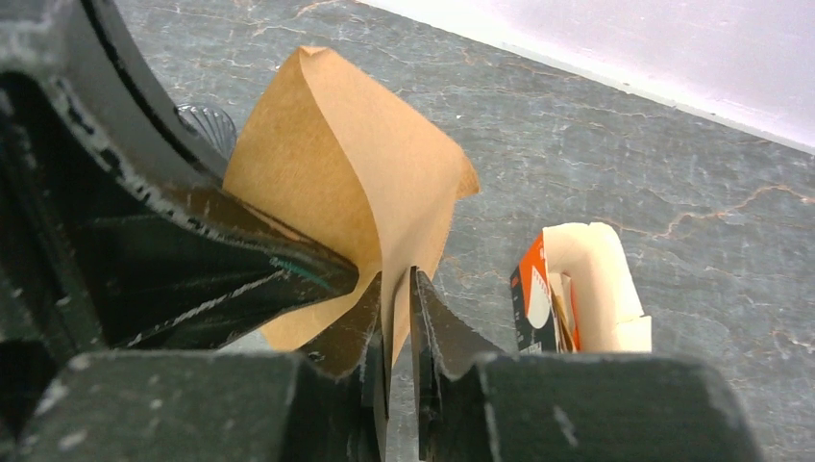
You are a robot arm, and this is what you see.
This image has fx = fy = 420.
[request] how much further does the gripper need to advance to be level with the brown paper coffee filter
(Unit: centimetres) Answer in a sentence.
[reply] The approach-axis offset between the TCP and the brown paper coffee filter is 1.0 cm.
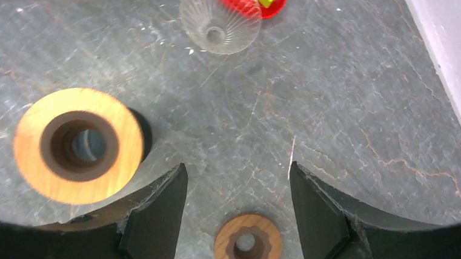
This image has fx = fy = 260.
[request] how much further does the gripper need to advance to be level with the round wooden disc near <82, 101>
(Unit: centimetres) Answer in a sentence.
[reply] The approach-axis offset between the TCP and the round wooden disc near <82, 101> is 8.5 cm.
